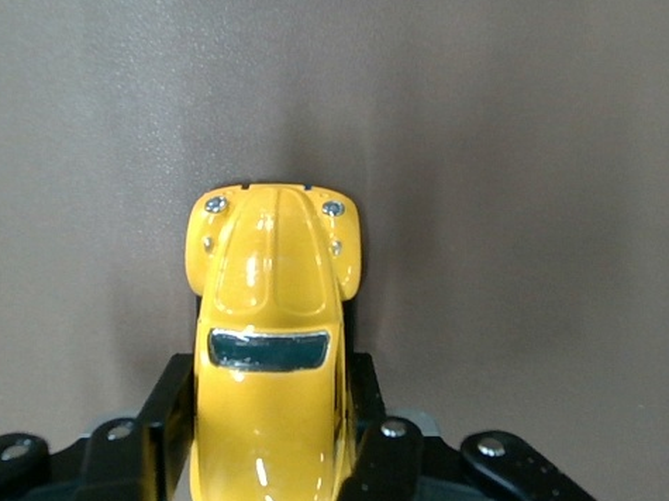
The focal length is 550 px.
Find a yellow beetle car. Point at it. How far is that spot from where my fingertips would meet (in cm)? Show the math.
Where the fingertips would meet: pixel (270, 382), depth ≈ 16.4 cm
Yellow beetle car: pixel (273, 251), depth ≈ 13.4 cm
Ahead = object depth - fingertip depth = 13.4 - 16.4 = -3.0 cm
Right of the fingertips ≈ 0.3 cm
Down from the fingertips ≈ -4.4 cm
Total distance = sqrt(ahead^2 + right^2 + down^2) = sqrt((-3.0)^2 + 0.3^2 + (-4.4)^2) = 5.3 cm
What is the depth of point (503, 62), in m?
0.156
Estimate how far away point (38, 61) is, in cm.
15.6
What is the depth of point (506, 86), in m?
0.157
